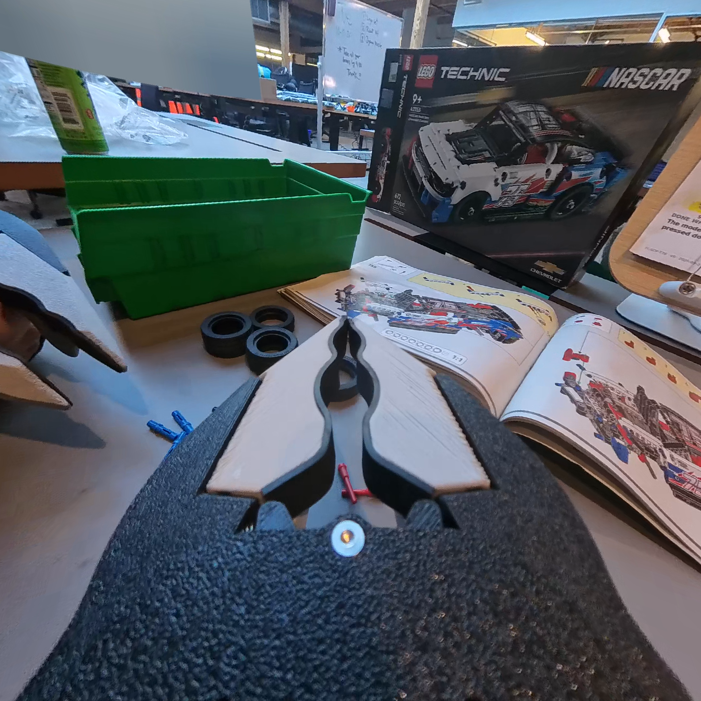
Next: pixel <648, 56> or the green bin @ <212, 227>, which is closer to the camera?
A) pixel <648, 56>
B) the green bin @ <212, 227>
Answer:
B)
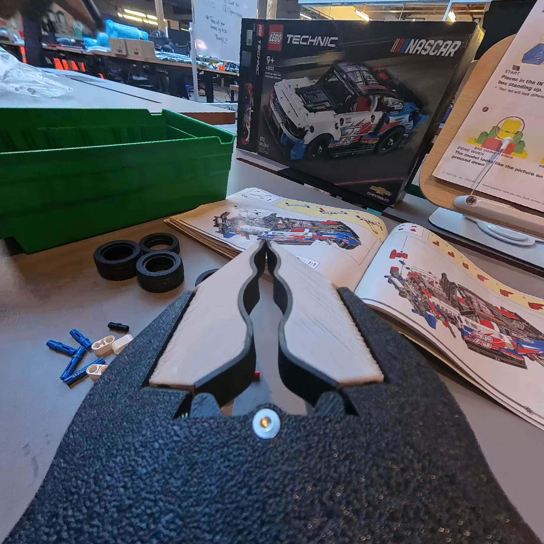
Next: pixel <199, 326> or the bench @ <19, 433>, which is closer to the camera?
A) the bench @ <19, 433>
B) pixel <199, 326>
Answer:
B)
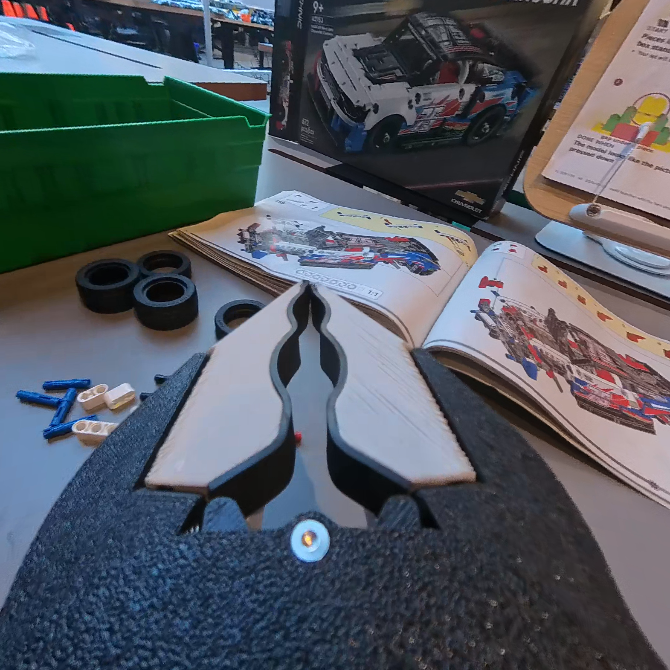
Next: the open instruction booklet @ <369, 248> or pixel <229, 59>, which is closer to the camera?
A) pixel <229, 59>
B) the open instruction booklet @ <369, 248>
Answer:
B)
